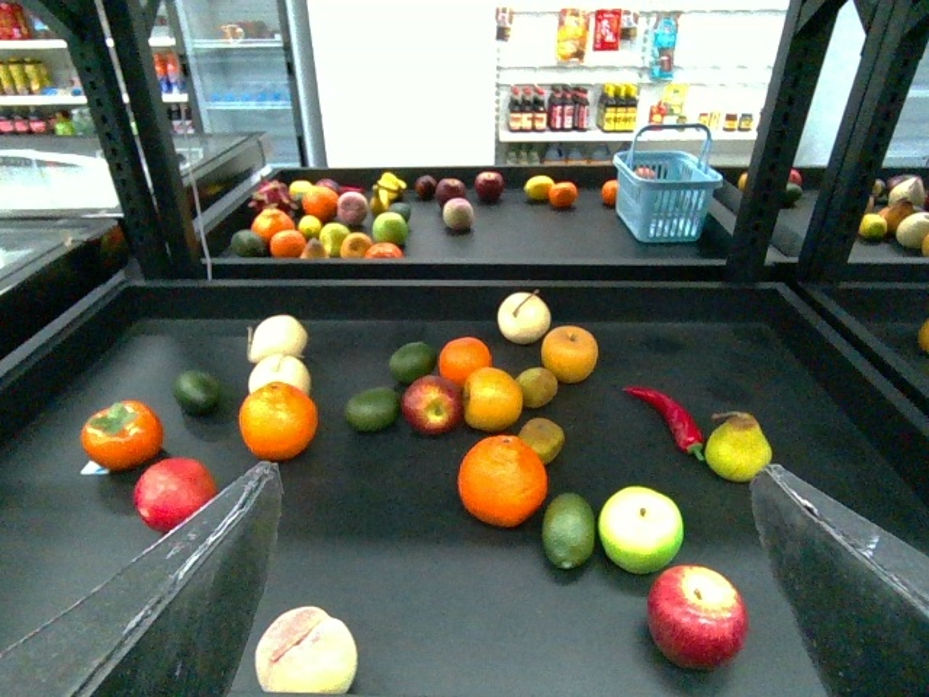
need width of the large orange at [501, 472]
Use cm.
It measures about 9.7 cm.
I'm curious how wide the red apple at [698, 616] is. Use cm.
8.1 cm
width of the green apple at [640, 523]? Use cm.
8.4 cm or so.
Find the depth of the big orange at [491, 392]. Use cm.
The camera is 75.9 cm from the big orange at [491, 392].
